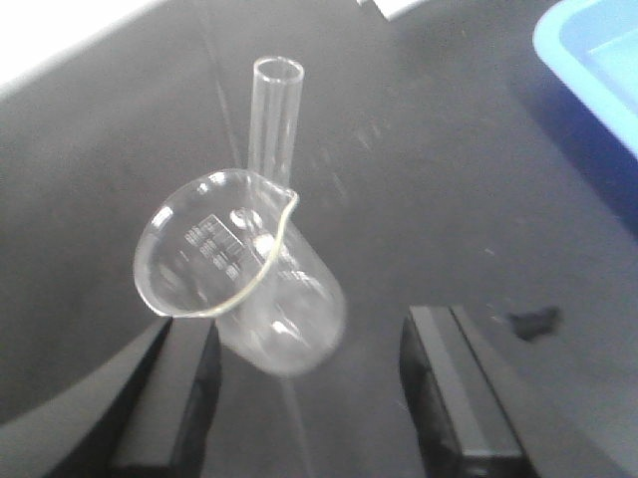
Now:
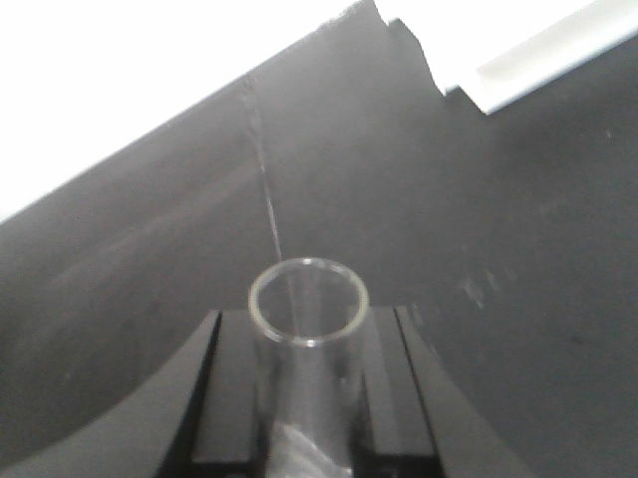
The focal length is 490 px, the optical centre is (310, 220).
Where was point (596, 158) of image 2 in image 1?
[453, 50]
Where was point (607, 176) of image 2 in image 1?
[457, 61]
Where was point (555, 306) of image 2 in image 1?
[411, 141]
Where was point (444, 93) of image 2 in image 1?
[359, 3]
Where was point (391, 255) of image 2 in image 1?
[310, 118]
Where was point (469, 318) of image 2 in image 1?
[358, 153]
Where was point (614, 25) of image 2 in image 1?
out of view
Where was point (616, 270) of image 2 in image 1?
[450, 118]
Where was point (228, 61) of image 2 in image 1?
out of view
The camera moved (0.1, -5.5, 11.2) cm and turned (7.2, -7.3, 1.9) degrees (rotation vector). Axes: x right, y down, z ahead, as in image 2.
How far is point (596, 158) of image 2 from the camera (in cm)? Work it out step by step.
In image 1: (453, 50)
Lens distortion: small
Corrected for the turn = (453, 50) rotated by (-7.2, 7.3, -1.9) degrees = (512, 105)
Shift in x = 512 - 596 = -84 px
Pixels from centre = 512 - 310 = 202 px
Depth = (focal length * move right - pixels from centre * move ahead) / shift = (490 * 0.1 - 202 * 11.2) / (-84) = (49 - 2262.4) / (-84) = -2213.4 / (-84) = 26.4 cm
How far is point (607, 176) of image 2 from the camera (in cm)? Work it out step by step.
In image 1: (457, 61)
Lens distortion: small
Corrected for the turn = (457, 61) rotated by (-7.2, 7.3, -1.9) degrees = (517, 115)
Shift in x = 517 - 607 = -90 px
Pixels from centre = 517 - 310 = 207 px
Depth = (focal length * move right - pixels from centre * move ahead) / shift = (490 * 0.1 - 207 * 11.2) / (-90) = (49 - 2318.4) / (-90) = -2269.4 / (-90) = 25.2 cm
